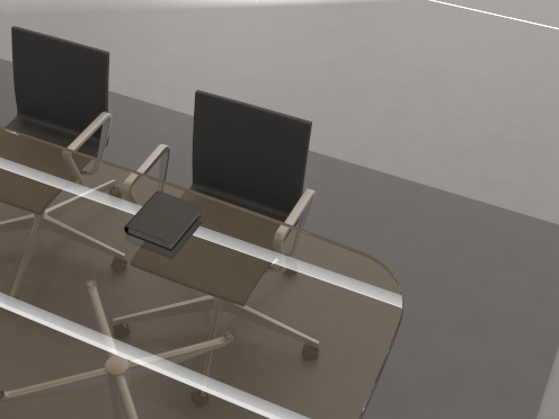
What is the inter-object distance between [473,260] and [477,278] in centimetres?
10

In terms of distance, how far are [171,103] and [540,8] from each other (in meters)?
2.01

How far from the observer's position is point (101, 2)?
5340 millimetres

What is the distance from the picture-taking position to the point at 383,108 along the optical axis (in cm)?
468

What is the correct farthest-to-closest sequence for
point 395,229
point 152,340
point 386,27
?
point 386,27, point 395,229, point 152,340

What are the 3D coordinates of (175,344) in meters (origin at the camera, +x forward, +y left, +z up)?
(2.63, 0.27, -0.35)

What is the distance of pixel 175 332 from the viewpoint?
266 cm

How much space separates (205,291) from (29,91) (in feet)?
4.57

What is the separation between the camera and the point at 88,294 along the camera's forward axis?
9.02 ft

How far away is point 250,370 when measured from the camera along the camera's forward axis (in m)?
2.58

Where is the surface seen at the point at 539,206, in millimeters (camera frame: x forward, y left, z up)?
(4197, -1057, 16)

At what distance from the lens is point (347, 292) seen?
9.17 ft

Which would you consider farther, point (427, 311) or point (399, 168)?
point (399, 168)

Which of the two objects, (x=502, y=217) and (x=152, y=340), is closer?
(x=152, y=340)

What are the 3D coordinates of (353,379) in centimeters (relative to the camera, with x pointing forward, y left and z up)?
(257, -18, -42)

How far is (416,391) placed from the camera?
3.46m

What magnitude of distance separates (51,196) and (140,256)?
39 cm

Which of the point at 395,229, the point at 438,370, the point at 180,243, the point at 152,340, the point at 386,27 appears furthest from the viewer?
the point at 386,27

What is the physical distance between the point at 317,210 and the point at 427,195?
47cm

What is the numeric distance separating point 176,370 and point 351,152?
2.05m

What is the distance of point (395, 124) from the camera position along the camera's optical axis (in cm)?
459

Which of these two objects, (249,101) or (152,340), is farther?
(249,101)

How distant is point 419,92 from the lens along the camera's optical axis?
4.78 meters
